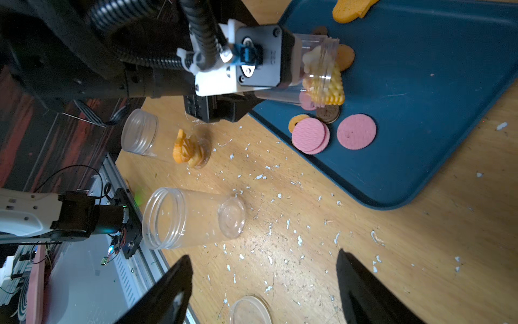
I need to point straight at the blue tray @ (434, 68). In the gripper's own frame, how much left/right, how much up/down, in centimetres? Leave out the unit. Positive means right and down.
(18.3, -8.4)
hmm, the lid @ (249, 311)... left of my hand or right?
left
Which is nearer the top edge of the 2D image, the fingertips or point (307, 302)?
the fingertips
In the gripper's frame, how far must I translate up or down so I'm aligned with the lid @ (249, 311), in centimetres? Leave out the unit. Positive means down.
19.2
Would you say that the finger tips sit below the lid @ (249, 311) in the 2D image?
no
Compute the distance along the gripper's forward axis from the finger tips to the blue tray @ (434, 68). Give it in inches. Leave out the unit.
6.1
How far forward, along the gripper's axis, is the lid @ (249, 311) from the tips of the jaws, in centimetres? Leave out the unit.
7.2
